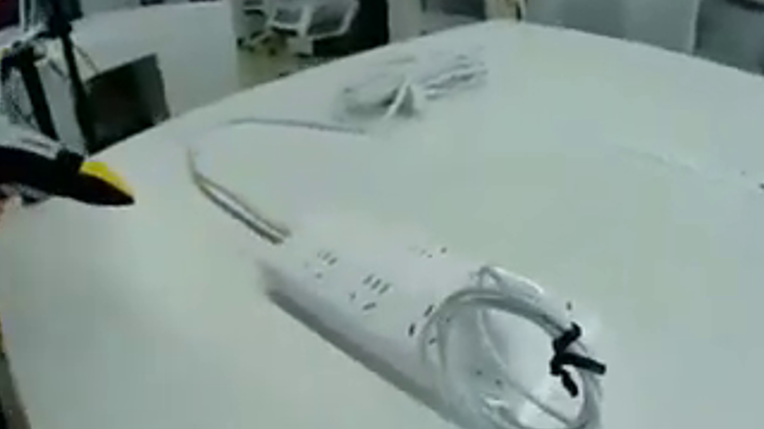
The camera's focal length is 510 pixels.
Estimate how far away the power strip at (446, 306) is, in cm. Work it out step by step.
Physical size: about 8.6 cm
Opposite edges: (405, 389), (469, 261)
Size in pixels = sqrt((469 - 405)^2 + (389 - 261)^2) = 143 px
Depth = focal length * physical size / size in pixels = 510 * 8.6 / 143 = 30.7 cm
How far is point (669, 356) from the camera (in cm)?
27.4
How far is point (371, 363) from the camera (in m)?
0.281
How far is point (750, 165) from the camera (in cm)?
48.2
